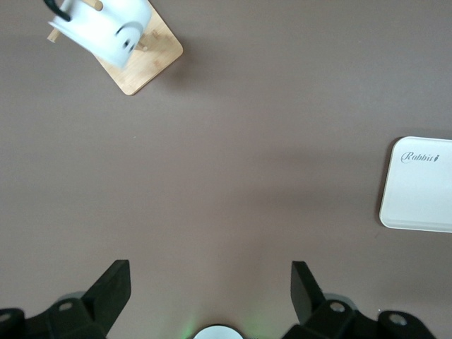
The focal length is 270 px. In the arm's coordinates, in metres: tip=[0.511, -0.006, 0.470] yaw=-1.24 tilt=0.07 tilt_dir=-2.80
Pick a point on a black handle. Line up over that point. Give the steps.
Black handle: at (61, 13)
Going straight down, the gripper lands at: (223, 166)
Error right in the picture: about -0.160 m
Error up in the picture: about 0.208 m
Picture right, in the arm's axes = (cos(yaw), sin(yaw)) = (cos(-1.24), sin(-1.24)) = (0.325, -0.946)
Picture up, in the arm's axes = (-sin(yaw), cos(yaw)) = (0.946, 0.325)
Move = error right * picture right + error up * picture up = -0.160 * (0.325, -0.946) + 0.208 * (0.946, 0.325) = (0.145, 0.219) m
Target = tip + move = (0.511, -0.006) + (0.145, 0.219) = (0.656, 0.213) m
Length of the move = sqrt(0.145^2 + 0.219^2) = 0.263 m
Lined up before the move (within 0.02 m)? 0.263 >= 0.02, so no
